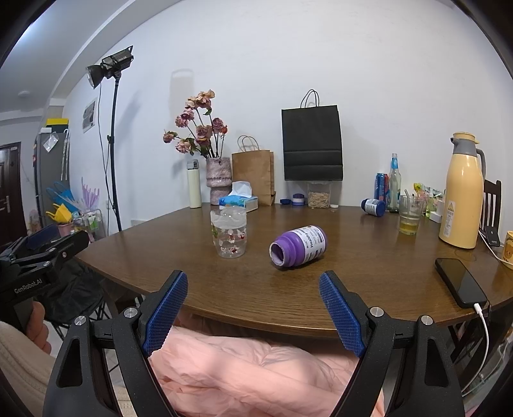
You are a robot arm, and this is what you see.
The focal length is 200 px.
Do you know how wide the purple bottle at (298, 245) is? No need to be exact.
6 cm

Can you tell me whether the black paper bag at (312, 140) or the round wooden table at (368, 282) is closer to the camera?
the round wooden table

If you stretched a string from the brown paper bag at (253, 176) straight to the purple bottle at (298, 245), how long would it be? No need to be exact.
67 cm

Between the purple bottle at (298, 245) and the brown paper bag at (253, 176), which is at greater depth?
the brown paper bag

